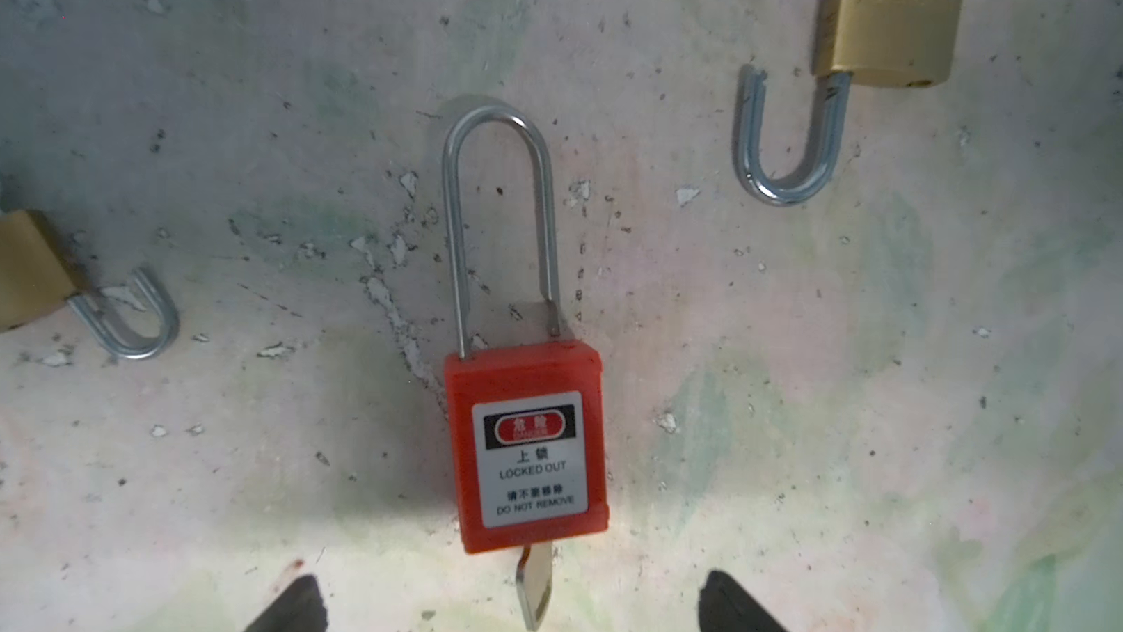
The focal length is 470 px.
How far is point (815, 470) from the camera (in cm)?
15.2
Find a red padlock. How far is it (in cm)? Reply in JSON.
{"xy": [522, 395], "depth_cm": 11.2}
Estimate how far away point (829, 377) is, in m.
0.15
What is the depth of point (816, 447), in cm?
15.1
